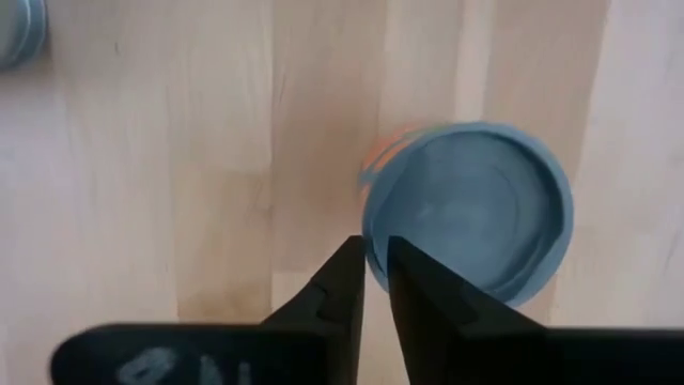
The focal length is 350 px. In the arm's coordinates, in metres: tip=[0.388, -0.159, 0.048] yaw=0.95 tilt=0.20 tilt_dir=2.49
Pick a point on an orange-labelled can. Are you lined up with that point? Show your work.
Orange-labelled can: pixel (469, 214)
Going straight down, the gripper lands at: (366, 214)
Error right in the image ≈ 0.035 m
Error up in the image ≈ 0.008 m
Image right, in the arm's axes = (cos(yaw), sin(yaw)) = (cos(0.95), sin(0.95)) = (0.582, 0.813)
Image up, in the arm's axes = (-sin(yaw), cos(yaw)) = (-0.813, 0.582)
Move = error right * image right + error up * image up = 0.035 * (0.582, 0.813) + 0.008 * (-0.813, 0.582) = (0.014, 0.033) m
Goal = tip + move = (0.388, -0.159) + (0.014, 0.033) = (0.402, -0.126) m
Distance to move = sqrt(0.014^2 + 0.033^2) = 0.036 m
Lined up (within 0.02 m)? 0.036 >= 0.02, so no
